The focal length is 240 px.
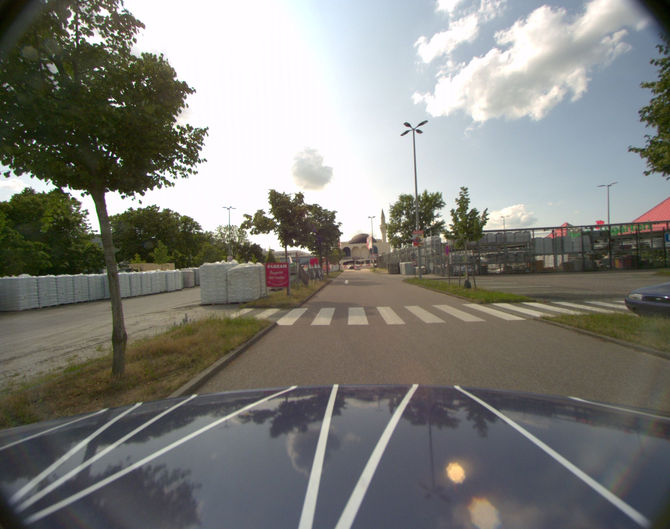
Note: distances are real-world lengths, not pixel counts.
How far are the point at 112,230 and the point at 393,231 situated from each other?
78832 mm

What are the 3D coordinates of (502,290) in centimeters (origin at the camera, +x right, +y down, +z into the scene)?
(898, 127, 1274)

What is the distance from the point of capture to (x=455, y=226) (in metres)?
11.2

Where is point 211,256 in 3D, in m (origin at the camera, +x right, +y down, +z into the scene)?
(-18.13, -1.55, 34.15)

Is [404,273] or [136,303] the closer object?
[136,303]

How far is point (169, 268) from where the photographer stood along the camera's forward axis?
43.6 meters

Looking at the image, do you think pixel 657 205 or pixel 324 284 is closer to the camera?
pixel 324 284

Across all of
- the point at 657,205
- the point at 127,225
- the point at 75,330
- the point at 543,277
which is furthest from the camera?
the point at 127,225

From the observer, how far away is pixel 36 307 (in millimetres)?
12781

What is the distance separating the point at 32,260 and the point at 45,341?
33.5 meters

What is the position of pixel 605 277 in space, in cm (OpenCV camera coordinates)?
(2071, 79, 1809)

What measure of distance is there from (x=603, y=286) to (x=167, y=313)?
2154 centimetres

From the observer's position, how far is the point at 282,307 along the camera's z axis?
8.97 m

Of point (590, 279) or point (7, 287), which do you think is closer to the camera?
point (7, 287)

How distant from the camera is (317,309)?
364 inches

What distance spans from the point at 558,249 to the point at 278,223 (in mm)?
28821

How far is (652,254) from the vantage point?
92.2ft

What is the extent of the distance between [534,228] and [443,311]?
24.3 meters

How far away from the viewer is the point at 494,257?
24649 mm

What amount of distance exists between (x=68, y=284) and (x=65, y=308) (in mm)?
1554

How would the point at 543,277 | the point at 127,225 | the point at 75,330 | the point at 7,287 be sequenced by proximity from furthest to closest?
the point at 127,225
the point at 543,277
the point at 7,287
the point at 75,330

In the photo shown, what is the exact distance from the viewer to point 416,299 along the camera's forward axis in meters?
10.7

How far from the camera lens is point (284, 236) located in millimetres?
11114
